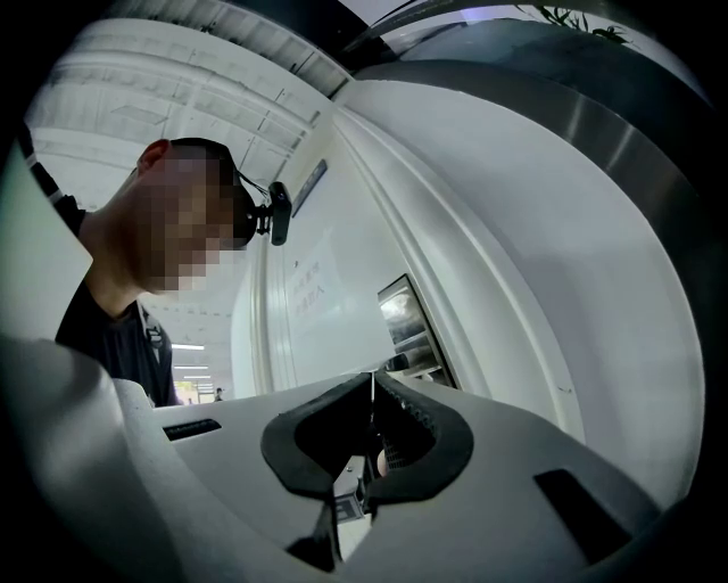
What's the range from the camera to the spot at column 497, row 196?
roughly 0.170 metres
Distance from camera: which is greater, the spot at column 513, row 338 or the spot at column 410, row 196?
the spot at column 410, row 196
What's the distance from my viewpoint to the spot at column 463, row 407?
roughly 0.064 metres
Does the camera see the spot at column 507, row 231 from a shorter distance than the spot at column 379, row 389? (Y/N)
N
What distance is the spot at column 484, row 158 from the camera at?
roughly 0.181 metres
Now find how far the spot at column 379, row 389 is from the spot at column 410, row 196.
roughly 0.261 metres
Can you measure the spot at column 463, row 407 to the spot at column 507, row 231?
roughly 0.195 metres
